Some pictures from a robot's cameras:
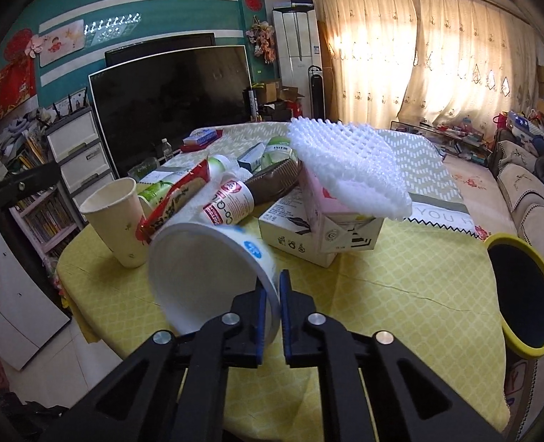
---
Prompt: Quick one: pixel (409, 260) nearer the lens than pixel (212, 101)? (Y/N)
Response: Y

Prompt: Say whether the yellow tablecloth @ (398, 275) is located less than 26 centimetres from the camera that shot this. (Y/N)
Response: Y

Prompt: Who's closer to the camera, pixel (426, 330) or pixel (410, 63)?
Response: pixel (426, 330)

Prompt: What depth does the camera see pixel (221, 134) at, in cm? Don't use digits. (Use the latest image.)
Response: fifty-four centimetres

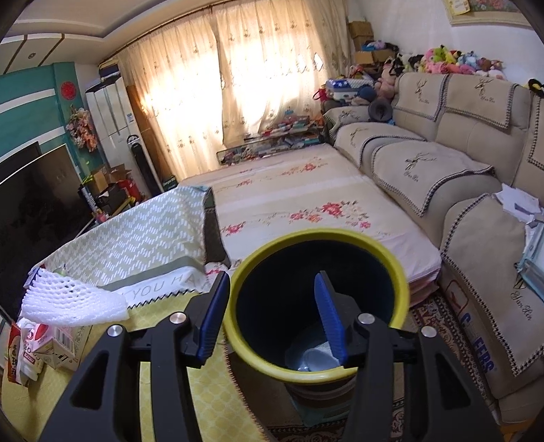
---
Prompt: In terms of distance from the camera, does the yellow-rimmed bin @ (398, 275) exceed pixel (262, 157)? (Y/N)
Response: N

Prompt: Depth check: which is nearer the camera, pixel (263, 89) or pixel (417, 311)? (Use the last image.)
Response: pixel (417, 311)

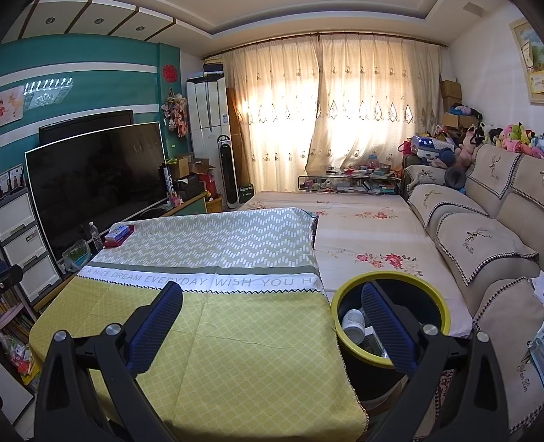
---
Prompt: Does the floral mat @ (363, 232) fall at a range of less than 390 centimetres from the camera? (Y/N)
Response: Y

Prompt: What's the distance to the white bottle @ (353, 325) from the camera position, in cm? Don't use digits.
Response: thirty-three centimetres

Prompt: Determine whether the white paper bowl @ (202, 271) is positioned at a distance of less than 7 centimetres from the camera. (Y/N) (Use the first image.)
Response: N

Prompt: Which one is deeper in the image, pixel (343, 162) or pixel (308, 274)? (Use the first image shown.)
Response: pixel (308, 274)

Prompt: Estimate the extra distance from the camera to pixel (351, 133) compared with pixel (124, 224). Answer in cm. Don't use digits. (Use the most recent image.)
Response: one hundred ninety-one centimetres

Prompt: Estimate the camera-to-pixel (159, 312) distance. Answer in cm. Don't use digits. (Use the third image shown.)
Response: eight centimetres

